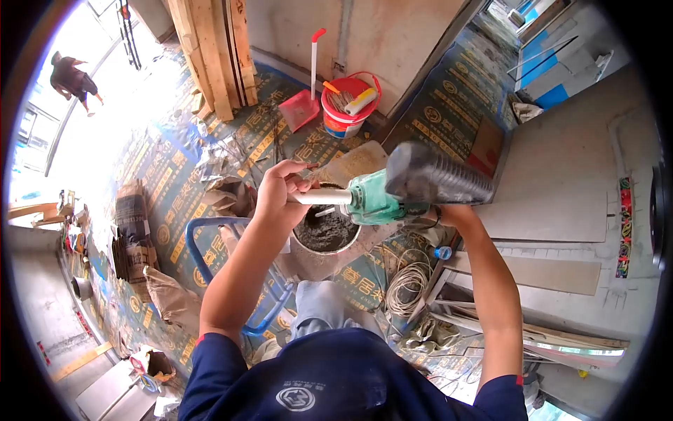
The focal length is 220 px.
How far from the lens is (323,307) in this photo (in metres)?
0.630

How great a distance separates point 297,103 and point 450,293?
6.348ft

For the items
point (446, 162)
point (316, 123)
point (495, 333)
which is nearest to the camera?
point (446, 162)

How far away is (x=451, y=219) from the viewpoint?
1.149ft

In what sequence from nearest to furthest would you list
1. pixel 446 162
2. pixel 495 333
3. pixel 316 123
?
1. pixel 446 162
2. pixel 495 333
3. pixel 316 123

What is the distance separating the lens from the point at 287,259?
3.947 feet

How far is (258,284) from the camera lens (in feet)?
1.023

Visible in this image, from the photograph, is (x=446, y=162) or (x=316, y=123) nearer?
(x=446, y=162)

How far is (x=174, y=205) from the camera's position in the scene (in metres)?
1.307

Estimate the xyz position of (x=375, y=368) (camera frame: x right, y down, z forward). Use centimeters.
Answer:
(5.8, 25.3, 28.6)

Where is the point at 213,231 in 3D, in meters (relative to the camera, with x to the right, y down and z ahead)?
(-0.927, 0.121, 1.397)

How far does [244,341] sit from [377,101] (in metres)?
1.808

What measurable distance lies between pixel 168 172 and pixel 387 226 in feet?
5.599

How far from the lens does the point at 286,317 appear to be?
133.3 centimetres

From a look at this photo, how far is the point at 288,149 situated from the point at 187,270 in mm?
1220

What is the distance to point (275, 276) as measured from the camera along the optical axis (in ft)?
3.270

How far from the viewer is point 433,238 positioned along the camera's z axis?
4.365ft

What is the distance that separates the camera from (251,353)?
1220 mm

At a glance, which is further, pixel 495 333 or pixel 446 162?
pixel 495 333

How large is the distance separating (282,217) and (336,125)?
44.53 inches

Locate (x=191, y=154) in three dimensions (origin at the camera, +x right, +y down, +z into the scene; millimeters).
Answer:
(-1135, -459, 1319)

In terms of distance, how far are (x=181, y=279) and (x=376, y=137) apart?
176.5 centimetres
